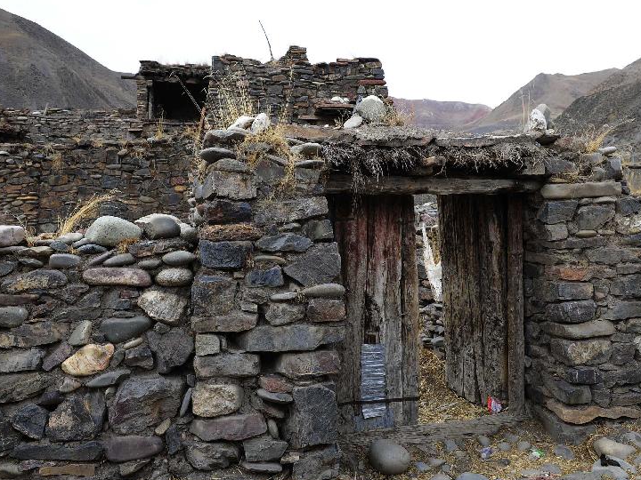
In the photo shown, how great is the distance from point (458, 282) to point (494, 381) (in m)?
1.05

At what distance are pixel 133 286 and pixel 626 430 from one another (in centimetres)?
393

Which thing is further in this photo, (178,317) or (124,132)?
(124,132)

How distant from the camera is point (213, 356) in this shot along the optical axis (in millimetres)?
3001

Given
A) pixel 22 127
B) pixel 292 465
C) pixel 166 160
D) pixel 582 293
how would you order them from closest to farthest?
pixel 292 465, pixel 582 293, pixel 166 160, pixel 22 127

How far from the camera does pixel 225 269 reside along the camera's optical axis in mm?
3051

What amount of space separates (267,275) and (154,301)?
2.49ft

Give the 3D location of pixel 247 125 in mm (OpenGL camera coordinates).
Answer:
(-516, 822, -3449)

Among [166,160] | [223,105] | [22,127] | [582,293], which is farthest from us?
[22,127]

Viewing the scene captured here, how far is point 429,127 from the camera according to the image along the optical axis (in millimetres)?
4231

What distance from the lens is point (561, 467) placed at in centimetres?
347

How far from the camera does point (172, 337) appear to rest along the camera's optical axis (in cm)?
313

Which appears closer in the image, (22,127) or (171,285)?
(171,285)

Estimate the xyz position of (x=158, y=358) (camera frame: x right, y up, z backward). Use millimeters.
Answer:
(-1032, -763, -3116)

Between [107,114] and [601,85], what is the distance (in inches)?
934

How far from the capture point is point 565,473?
336 centimetres

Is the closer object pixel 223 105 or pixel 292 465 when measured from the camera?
pixel 292 465

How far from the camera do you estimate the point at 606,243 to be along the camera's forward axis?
3780mm

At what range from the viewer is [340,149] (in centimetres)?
338

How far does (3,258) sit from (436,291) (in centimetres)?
542

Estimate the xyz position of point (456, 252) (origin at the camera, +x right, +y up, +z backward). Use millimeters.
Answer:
(1434, -126, -4909)

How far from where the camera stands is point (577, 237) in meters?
3.80

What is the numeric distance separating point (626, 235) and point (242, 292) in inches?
124
